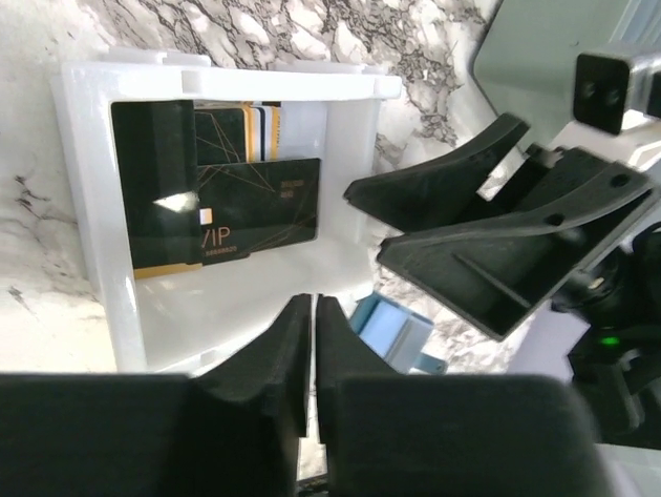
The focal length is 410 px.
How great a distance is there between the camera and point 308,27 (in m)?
0.242

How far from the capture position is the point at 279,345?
0.096 meters

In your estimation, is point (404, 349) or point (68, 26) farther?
point (404, 349)

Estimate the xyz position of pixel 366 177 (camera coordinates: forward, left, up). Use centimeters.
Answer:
(24.8, -2.2, 4.3)

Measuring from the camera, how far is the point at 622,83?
212 millimetres

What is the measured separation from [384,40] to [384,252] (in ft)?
0.576

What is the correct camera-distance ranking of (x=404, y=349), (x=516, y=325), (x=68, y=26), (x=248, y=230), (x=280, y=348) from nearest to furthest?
(x=280, y=348) → (x=68, y=26) → (x=516, y=325) → (x=248, y=230) → (x=404, y=349)

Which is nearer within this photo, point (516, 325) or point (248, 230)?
point (516, 325)

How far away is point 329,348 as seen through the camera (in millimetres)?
94

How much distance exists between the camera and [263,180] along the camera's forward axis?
23.5cm

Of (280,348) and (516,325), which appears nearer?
(280,348)

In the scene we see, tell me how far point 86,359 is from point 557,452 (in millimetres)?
253

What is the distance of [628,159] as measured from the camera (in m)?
0.216

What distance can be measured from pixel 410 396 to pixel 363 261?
227 mm

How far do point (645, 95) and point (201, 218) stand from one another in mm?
240

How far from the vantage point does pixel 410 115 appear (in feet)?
1.089

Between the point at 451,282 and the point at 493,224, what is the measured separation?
1.34 inches

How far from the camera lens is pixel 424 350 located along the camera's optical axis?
0.520 meters

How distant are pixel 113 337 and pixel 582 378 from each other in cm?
28.6

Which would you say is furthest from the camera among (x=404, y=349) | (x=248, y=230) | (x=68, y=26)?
(x=404, y=349)

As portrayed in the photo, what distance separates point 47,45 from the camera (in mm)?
166

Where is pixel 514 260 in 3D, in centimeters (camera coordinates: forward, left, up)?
(19.9, -9.0, -0.6)

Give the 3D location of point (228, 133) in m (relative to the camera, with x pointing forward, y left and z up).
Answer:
(0.212, 0.053, 0.059)
